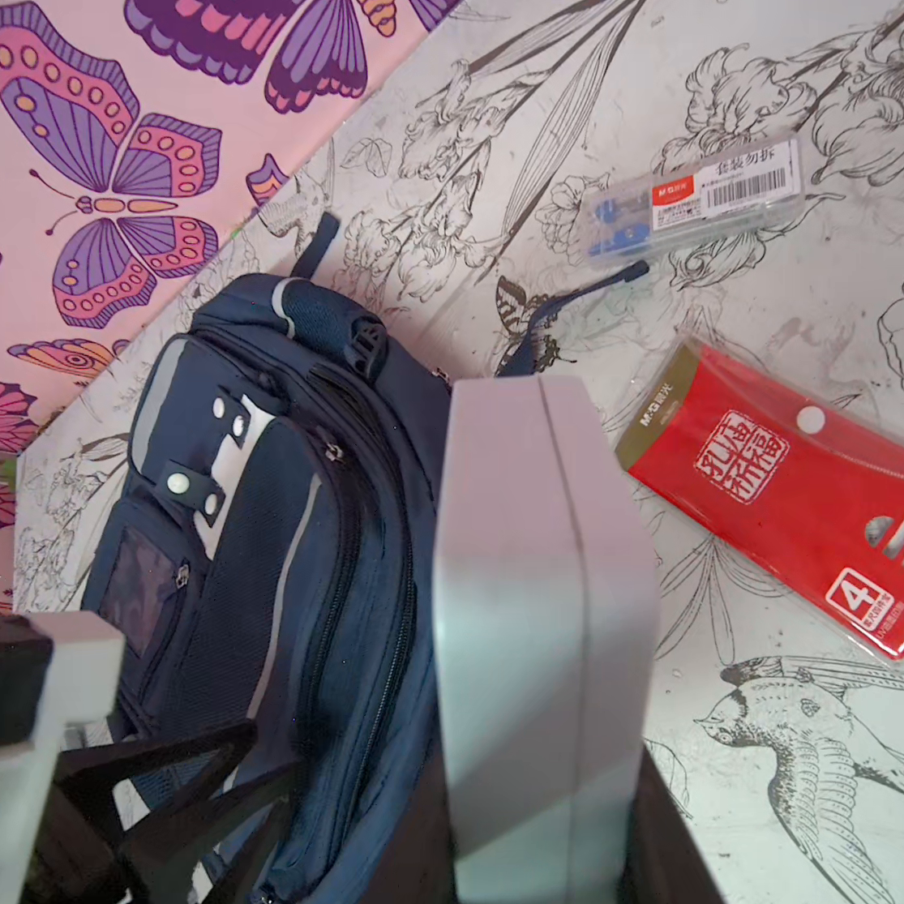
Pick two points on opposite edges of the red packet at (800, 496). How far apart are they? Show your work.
Real size ≈ 7.8 cm
Opposite edges: (758, 563), (850, 418)
Apparent size = √((850 − 758)² + (563 − 418)²) = 172 px
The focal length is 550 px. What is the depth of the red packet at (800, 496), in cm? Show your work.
Depth = focal length × real size ÷ apparent size = 550 × 7.8 ÷ 172 = 24.9 cm
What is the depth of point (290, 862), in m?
0.294
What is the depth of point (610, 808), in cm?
7.1
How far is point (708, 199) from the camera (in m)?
0.303
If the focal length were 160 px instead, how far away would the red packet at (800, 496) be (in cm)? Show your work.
Depth = focal length × real size ÷ apparent size = 160 × 7.8 ÷ 172 = 7.3 cm
